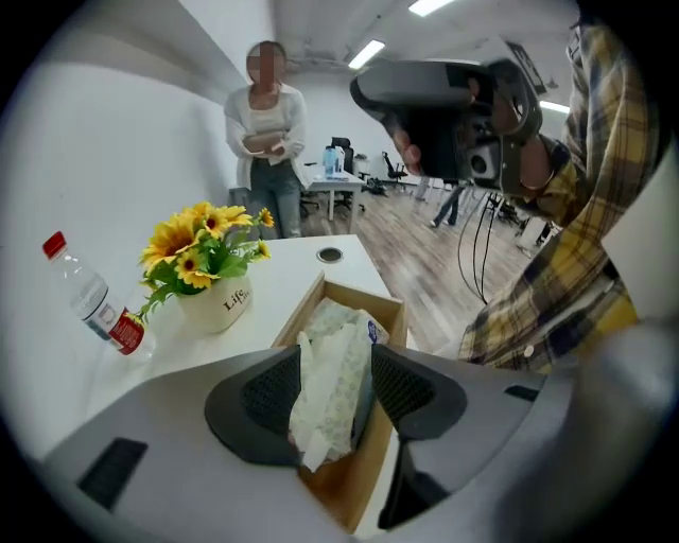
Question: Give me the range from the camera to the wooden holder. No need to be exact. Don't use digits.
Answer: twenty-two centimetres

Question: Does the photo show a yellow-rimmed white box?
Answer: no

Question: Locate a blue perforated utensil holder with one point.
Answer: not visible

